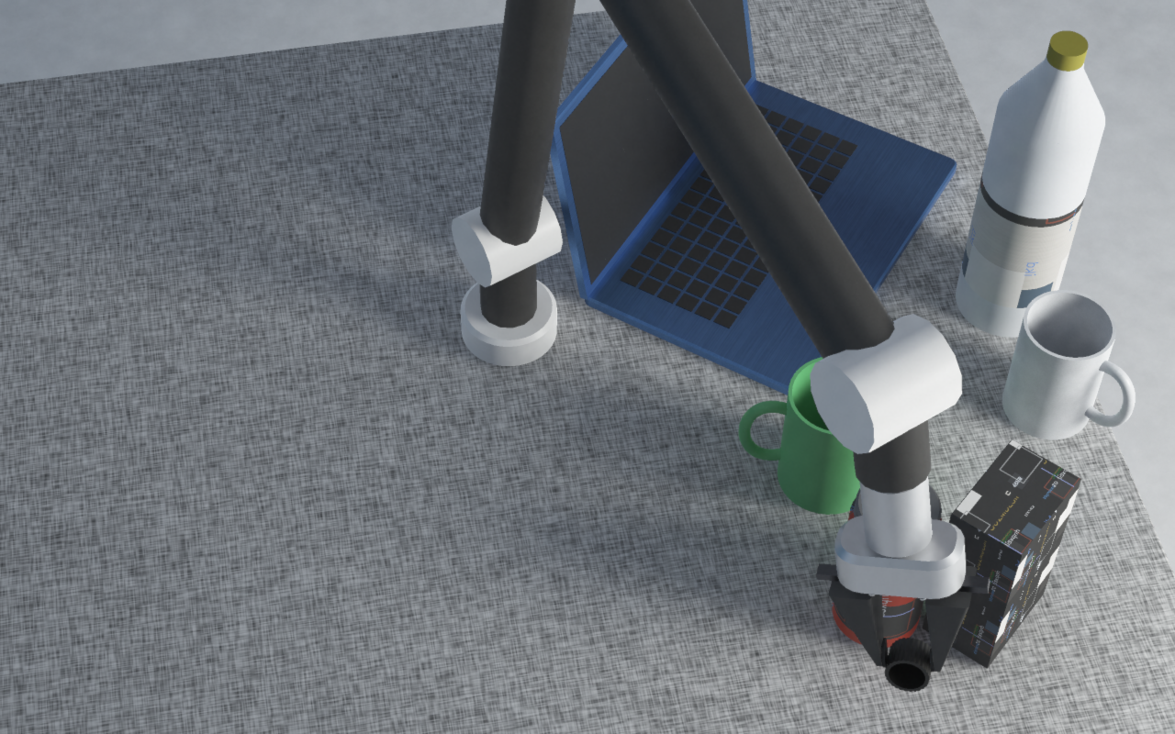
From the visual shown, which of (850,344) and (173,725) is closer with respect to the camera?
(850,344)

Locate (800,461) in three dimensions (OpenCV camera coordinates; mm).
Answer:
(174, 77, 1735)

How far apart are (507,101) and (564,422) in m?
0.339

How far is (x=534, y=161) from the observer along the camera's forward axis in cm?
166.6

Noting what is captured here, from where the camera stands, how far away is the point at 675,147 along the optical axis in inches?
77.57

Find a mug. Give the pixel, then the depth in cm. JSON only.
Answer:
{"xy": [1058, 382], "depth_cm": 176.5}

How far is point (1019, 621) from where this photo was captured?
5.565ft

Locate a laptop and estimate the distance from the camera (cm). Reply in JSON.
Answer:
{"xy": [683, 230], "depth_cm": 195.5}

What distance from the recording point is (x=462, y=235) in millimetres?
1783

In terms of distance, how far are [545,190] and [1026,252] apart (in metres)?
0.460

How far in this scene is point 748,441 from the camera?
1.761 meters

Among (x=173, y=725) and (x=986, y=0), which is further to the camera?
(x=986, y=0)

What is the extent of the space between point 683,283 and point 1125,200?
1.331m

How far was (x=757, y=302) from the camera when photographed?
1.903 meters

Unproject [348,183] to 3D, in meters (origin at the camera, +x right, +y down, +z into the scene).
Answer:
(-0.225, -0.172, 2.005)

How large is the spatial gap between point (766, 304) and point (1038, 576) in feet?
1.235

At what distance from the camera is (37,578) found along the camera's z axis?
5.662 feet

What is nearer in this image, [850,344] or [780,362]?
[850,344]

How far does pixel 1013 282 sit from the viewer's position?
184.0 centimetres
